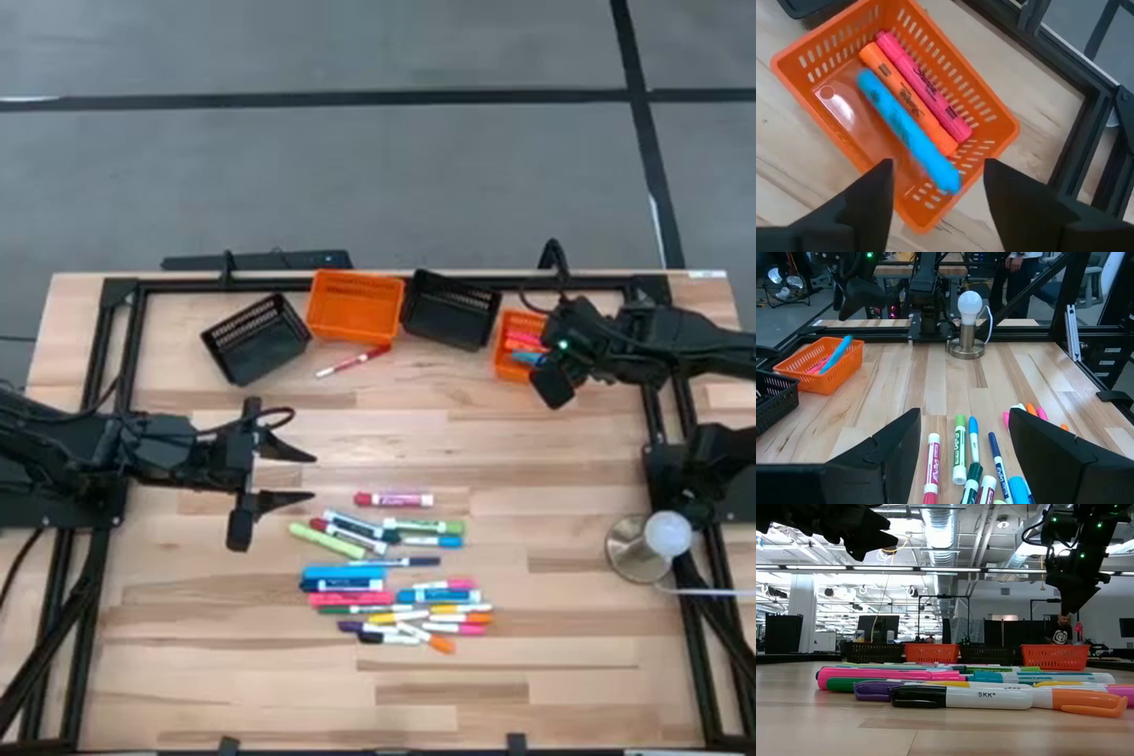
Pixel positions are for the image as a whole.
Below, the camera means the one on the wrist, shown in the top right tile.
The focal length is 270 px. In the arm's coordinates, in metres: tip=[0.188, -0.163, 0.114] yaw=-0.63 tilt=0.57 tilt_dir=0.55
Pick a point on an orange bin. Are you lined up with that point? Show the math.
Orange bin: pixel (812, 53)
Spot straight below the gripper: (889, 165)
Error right in the picture ≈ -0.064 m
Error up in the picture ≈ 0.079 m
Picture right, in the arm's axes = (cos(yaw), sin(yaw)) = (cos(-0.63), sin(-0.63)) = (0.808, -0.589)
Picture up, in the arm's axes = (-sin(yaw), cos(yaw)) = (0.589, 0.808)
Move = error right * picture right + error up * picture up = -0.064 * (0.808, -0.589) + 0.079 * (0.589, 0.808) = (-0.005, 0.102) m
Goal = tip + move = (0.188, -0.163) + (-0.005, 0.102) = (0.183, -0.061) m
Length of the move = sqrt((-0.005)^2 + 0.102^2) = 0.102 m
Lined up (within 0.02 m)? 0.102 >= 0.02, so no
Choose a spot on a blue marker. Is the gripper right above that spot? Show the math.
Blue marker: pixel (908, 132)
Spot straight below the gripper: (889, 165)
Error right in the picture ≈ 0.007 m
Error up in the picture ≈ 0.025 m
Picture right, in the arm's axes = (cos(yaw), sin(yaw)) = (cos(-0.63), sin(-0.63)) = (0.808, -0.589)
Picture up, in the arm's axes = (-sin(yaw), cos(yaw)) = (0.589, 0.808)
Move = error right * picture right + error up * picture up = 0.007 * (0.808, -0.589) + 0.025 * (0.589, 0.808) = (0.020, 0.016) m
Goal = tip + move = (0.188, -0.163) + (0.020, 0.016) = (0.208, -0.147) m
Length of the move = sqrt(0.020^2 + 0.016^2) = 0.026 m
Lined up (within 0.02 m)? 0.026 >= 0.02, so no
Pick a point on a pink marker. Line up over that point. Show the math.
Pink marker: pixel (924, 90)
Spot straight below the gripper: (889, 165)
Error right in the picture ≈ 0.028 m
Error up in the picture ≈ 0.065 m
Picture right, in the arm's axes = (cos(yaw), sin(yaw)) = (cos(-0.63), sin(-0.63)) = (0.808, -0.589)
Picture up, in the arm's axes = (-sin(yaw), cos(yaw)) = (0.589, 0.808)
Move = error right * picture right + error up * picture up = 0.028 * (0.808, -0.589) + 0.065 * (0.589, 0.808) = (0.061, 0.036) m
Goal = tip + move = (0.188, -0.163) + (0.061, 0.036) = (0.249, -0.127) m
Length of the move = sqrt(0.061^2 + 0.036^2) = 0.071 m
Lined up before the move (within 0.02 m)? 0.071 >= 0.02, so no
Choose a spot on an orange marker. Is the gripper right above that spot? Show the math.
Orange marker: pixel (899, 94)
Spot straight below the gripper: (889, 165)
Error right in the picture ≈ 0.005 m
Error up in the picture ≈ 0.061 m
Picture right, in the arm's axes = (cos(yaw), sin(yaw)) = (cos(-0.63), sin(-0.63)) = (0.808, -0.589)
Picture up, in the arm's axes = (-sin(yaw), cos(yaw)) = (0.589, 0.808)
Move = error right * picture right + error up * picture up = 0.005 * (0.808, -0.589) + 0.061 * (0.589, 0.808) = (0.040, 0.046) m
Goal = tip + move = (0.188, -0.163) + (0.040, 0.046) = (0.228, -0.117) m
Length of the move = sqrt(0.040^2 + 0.046^2) = 0.061 m
Lined up (within 0.02 m)? 0.061 >= 0.02, so no
